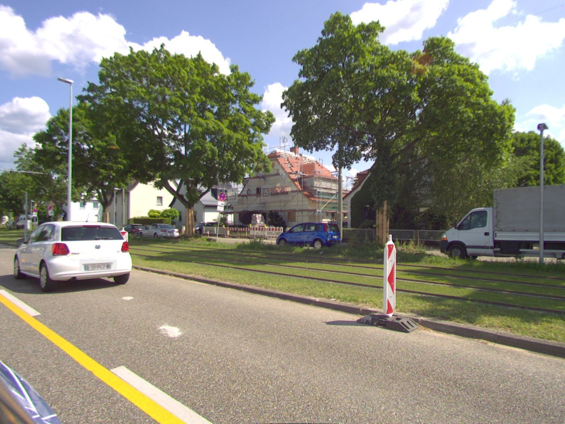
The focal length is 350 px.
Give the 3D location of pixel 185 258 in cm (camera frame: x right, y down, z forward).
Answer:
(-422, 196, 1562)

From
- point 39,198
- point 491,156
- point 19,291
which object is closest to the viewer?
point 19,291

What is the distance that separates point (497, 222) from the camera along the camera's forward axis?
1278cm

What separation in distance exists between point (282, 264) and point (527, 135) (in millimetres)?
38000

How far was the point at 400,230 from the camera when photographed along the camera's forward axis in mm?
23834

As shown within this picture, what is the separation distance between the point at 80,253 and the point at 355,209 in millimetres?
28284

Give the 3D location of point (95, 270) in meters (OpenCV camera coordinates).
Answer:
(-3.44, 1.05, 6.71)

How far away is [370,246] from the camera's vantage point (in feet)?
53.9

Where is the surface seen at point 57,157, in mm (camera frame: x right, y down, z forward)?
(-21771, -5107, 35221)

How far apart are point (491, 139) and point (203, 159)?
18.0 meters

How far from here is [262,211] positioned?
42104 millimetres

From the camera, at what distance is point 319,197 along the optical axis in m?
35.8

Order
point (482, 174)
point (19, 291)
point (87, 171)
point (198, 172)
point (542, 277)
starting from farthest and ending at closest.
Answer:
point (87, 171) → point (198, 172) → point (482, 174) → point (542, 277) → point (19, 291)

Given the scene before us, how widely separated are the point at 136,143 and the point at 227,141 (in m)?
6.78

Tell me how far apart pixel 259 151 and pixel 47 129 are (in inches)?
943

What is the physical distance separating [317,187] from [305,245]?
18857 mm

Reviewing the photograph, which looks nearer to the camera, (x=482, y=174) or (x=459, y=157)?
(x=459, y=157)

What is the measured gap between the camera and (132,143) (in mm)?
25203

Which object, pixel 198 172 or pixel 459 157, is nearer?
pixel 459 157

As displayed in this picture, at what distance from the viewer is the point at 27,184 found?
197 ft

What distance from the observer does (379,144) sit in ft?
54.1

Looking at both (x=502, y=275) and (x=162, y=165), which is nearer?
(x=502, y=275)

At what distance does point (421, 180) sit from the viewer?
2342 centimetres
